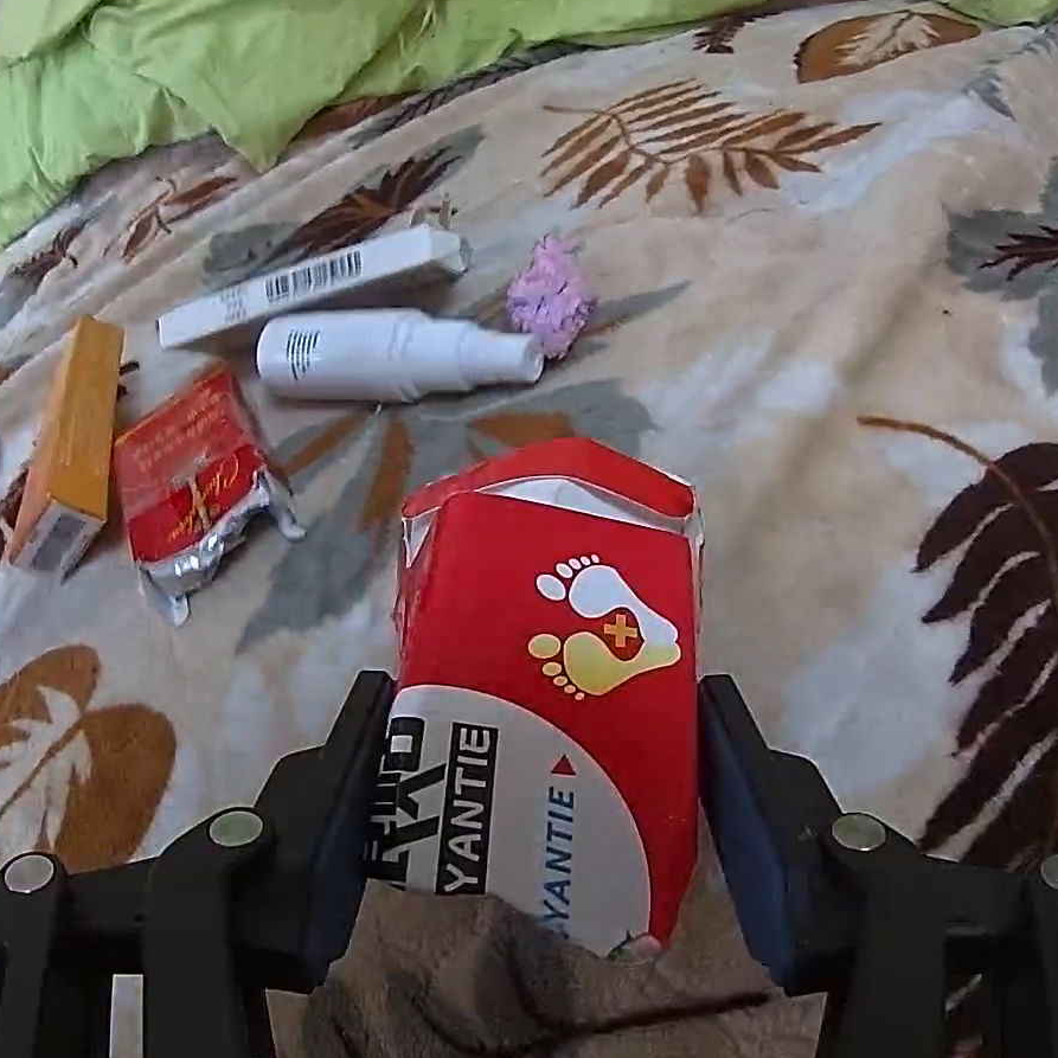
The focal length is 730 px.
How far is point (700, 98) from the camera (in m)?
0.331
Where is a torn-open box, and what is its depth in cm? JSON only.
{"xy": [553, 697], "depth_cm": 10.0}
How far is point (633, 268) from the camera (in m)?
0.245
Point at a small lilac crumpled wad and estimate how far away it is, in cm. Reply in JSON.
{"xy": [550, 296], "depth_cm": 22.4}
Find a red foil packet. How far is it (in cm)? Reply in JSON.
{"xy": [193, 486], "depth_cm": 21.1}
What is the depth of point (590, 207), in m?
0.279
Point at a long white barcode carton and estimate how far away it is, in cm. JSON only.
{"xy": [315, 289], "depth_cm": 23.2}
